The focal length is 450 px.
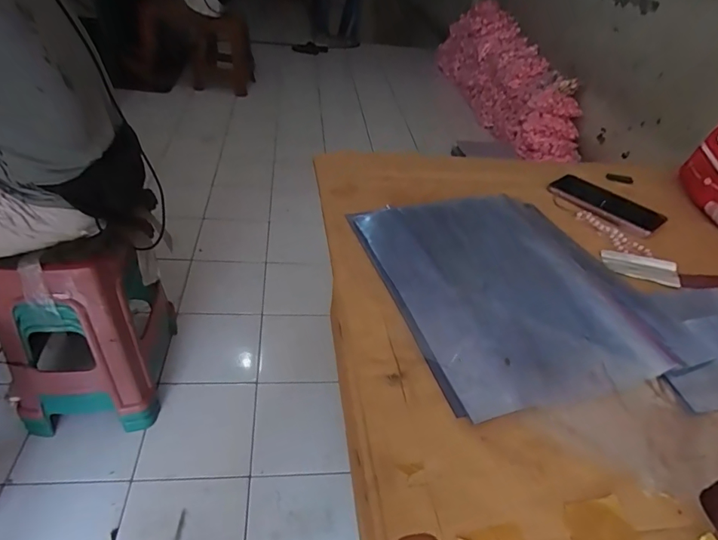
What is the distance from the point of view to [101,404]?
44.49 inches

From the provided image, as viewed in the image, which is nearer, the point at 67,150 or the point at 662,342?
the point at 662,342

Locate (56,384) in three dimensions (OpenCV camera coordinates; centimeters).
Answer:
(-73.5, 27.9, 107.8)

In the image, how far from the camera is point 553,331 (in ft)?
1.498

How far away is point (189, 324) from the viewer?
1.527 metres

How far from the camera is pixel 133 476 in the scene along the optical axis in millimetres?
1145

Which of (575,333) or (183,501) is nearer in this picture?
(575,333)

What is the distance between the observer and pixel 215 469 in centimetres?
119.7

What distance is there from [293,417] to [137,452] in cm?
42.4

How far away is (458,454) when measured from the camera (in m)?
0.356

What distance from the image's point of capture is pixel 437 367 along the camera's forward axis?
417mm

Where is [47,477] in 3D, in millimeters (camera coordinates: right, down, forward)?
(-781, 520, 1111)

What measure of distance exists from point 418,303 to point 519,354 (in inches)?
4.31

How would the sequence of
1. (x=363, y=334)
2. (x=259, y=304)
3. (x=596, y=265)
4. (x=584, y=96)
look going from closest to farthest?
(x=363, y=334) → (x=596, y=265) → (x=259, y=304) → (x=584, y=96)

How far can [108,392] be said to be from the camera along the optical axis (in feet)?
3.665

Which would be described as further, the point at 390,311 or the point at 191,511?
the point at 191,511

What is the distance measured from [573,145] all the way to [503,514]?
2556mm

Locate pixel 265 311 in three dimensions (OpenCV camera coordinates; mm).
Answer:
(-353, 156, 1684)

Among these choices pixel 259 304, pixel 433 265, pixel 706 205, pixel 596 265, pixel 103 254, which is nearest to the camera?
pixel 433 265

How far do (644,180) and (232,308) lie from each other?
1.290 meters

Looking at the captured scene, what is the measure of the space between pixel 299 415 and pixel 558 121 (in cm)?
209.1

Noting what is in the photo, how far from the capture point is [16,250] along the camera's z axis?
0.895m

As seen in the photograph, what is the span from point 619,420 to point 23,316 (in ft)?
3.592
